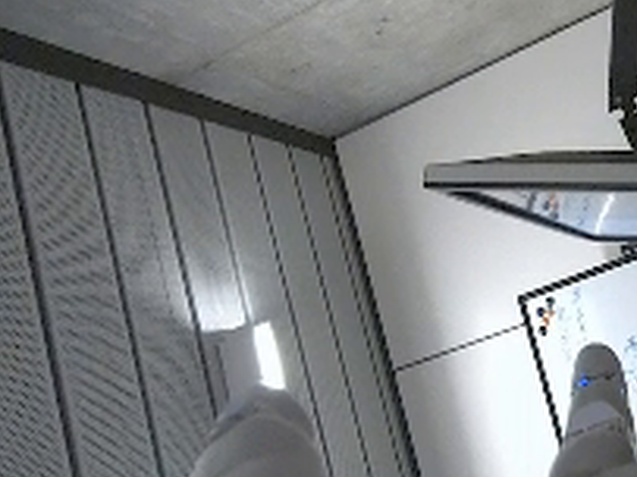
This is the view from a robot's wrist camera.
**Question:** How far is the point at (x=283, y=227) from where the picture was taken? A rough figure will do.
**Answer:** About 243 centimeters from the camera.

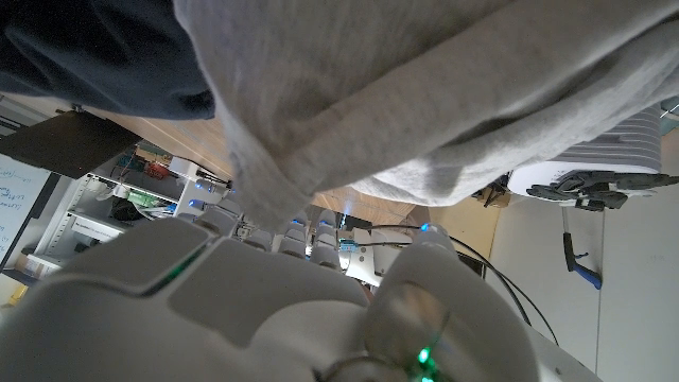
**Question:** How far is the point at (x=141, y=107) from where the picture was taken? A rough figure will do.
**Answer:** About 16 centimeters from the camera.

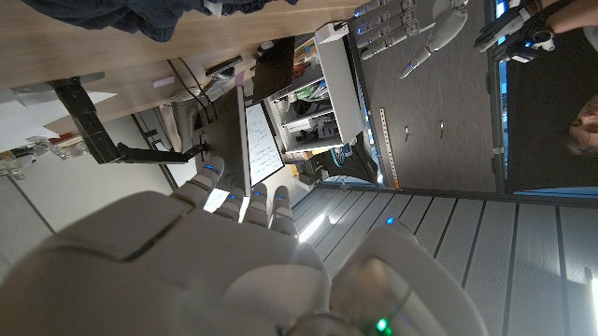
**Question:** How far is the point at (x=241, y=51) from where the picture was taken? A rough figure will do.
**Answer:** About 81 centimeters from the camera.

